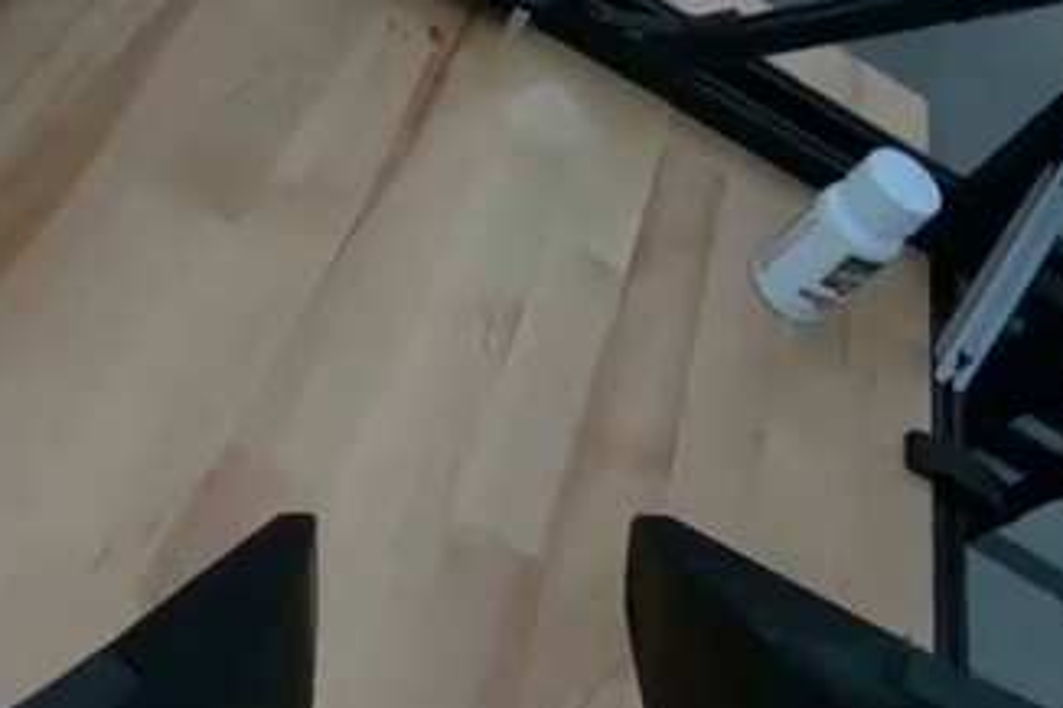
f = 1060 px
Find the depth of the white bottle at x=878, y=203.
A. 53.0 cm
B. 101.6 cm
A.
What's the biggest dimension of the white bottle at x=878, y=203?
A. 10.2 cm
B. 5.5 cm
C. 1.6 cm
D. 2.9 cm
A.
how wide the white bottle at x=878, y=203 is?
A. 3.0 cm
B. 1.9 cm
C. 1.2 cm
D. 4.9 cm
D.
